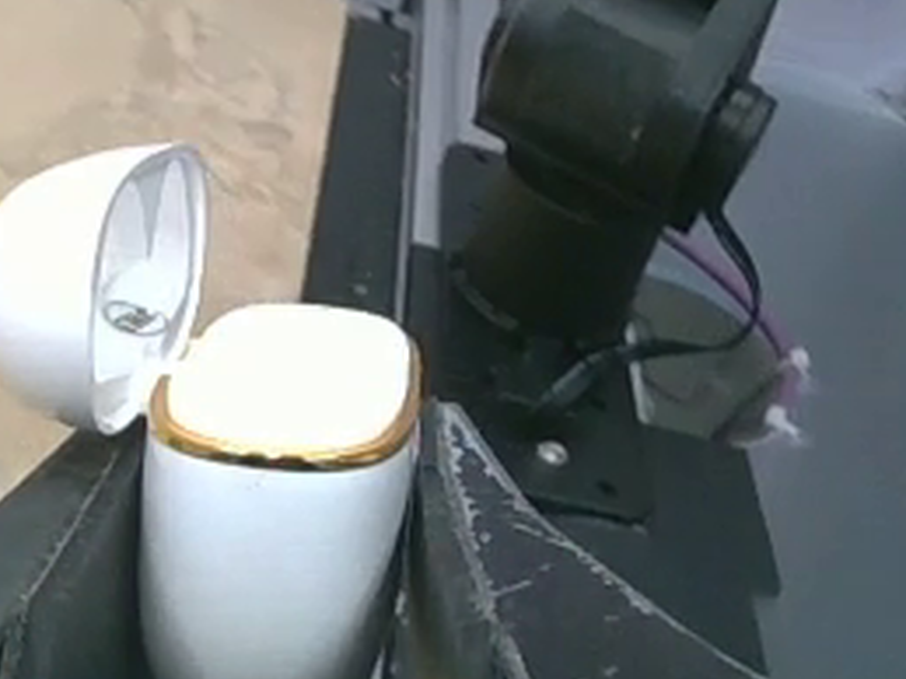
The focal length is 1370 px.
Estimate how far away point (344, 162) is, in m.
0.579
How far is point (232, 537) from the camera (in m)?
0.111
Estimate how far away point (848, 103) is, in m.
0.741
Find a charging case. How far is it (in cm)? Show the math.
Pixel: (281, 418)
Edge pixels: (96, 156), (367, 670)
Size in pixels = sqrt((367 - 96)^2 + (670 - 156)^2) = 581 px
Physical size ≈ 5.1 cm
Distance = focal length * physical size / size in pixels = 1370 * 5.1 / 581 = 12.0 cm
